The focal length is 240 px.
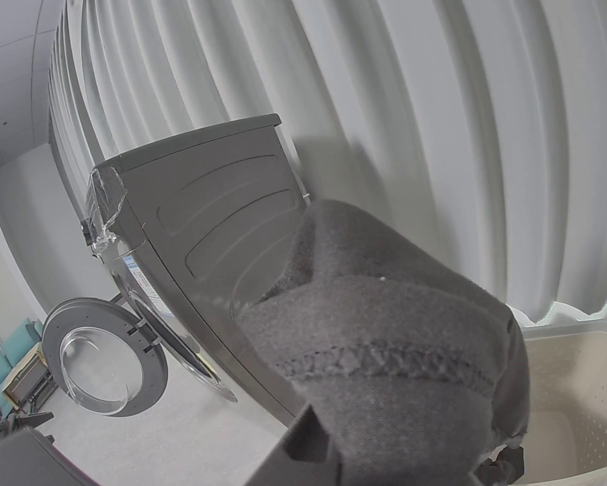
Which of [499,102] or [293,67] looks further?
[293,67]

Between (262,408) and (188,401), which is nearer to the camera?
(262,408)

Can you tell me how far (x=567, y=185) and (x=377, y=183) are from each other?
528 mm

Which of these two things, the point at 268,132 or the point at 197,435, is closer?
the point at 268,132

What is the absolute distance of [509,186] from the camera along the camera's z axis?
0.478 m

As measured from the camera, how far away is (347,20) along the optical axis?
0.457 meters

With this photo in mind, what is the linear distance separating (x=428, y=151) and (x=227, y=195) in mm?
522

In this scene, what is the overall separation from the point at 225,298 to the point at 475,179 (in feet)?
1.979

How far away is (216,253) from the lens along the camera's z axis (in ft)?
1.363

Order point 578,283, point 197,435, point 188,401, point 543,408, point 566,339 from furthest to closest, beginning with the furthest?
point 188,401, point 197,435, point 578,283, point 543,408, point 566,339

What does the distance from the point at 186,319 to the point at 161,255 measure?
0.337ft

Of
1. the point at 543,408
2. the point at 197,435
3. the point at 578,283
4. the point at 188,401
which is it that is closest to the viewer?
the point at 543,408

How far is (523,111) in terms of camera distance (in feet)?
1.156

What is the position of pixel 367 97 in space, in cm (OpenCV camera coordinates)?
(14.6, -36.5, 53.0)

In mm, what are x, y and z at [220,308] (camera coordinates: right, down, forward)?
(-143, 110, 405)

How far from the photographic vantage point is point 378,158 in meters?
0.583

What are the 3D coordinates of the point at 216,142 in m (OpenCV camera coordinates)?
(-0.166, -0.184, 0.429)

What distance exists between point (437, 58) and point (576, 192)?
1.661 ft

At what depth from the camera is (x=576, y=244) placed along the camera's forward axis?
15.94 inches

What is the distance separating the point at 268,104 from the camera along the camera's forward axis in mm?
744

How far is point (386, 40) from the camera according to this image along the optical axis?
0.482 meters

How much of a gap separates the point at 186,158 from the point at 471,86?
0.597 meters

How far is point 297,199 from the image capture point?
0.589m
